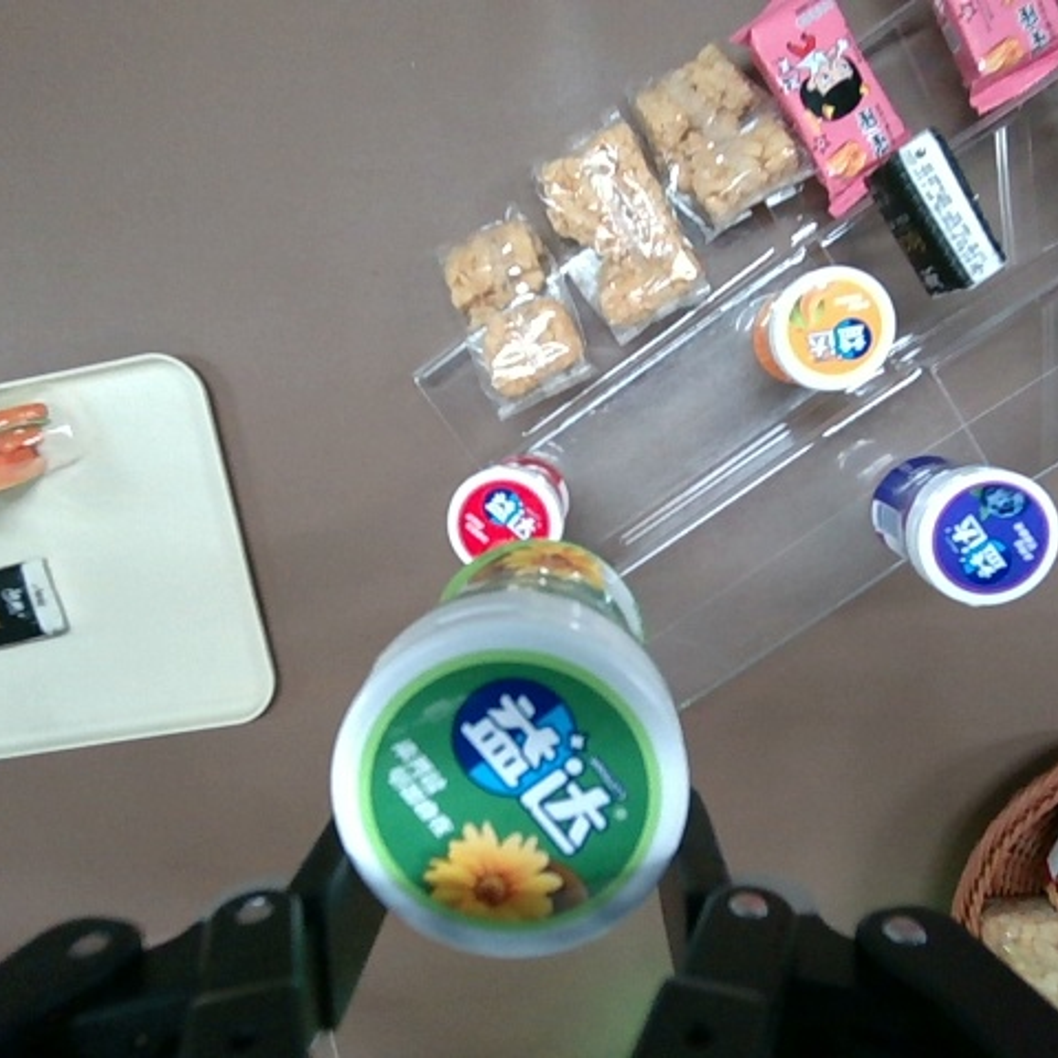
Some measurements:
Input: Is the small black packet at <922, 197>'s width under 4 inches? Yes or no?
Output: Yes
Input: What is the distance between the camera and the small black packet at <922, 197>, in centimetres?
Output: 39.4 centimetres, roughly.
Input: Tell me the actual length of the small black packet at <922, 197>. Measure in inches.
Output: That's around 2.8 inches.
